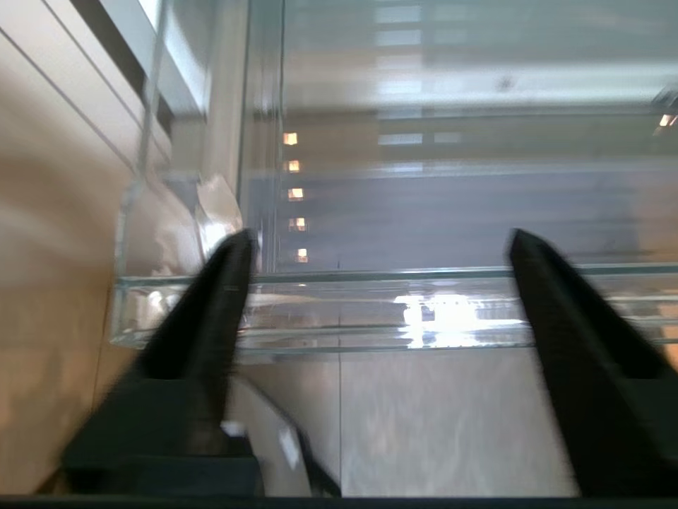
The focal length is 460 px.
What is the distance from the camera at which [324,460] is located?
103.9 centimetres

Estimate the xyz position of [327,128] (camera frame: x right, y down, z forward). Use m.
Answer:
(-0.011, -0.119, 0.431)

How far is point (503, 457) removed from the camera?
1.006 metres

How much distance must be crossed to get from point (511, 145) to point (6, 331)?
49.46 inches

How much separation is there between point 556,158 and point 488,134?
66mm

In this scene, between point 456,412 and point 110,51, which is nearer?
point 110,51

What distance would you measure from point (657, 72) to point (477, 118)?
16.3 cm

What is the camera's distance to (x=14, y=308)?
1.148m

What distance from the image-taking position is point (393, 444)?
1030 mm

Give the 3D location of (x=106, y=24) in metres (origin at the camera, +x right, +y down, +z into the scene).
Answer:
(-0.185, -0.184, 0.365)

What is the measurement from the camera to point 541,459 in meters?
1.000

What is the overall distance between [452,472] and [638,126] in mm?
839

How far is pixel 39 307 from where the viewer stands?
1.145 metres

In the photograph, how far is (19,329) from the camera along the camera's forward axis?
1.139 m

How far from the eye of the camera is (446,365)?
107.3 cm

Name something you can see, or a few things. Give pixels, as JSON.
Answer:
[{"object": "fridge drawer", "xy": [428, 312]}]
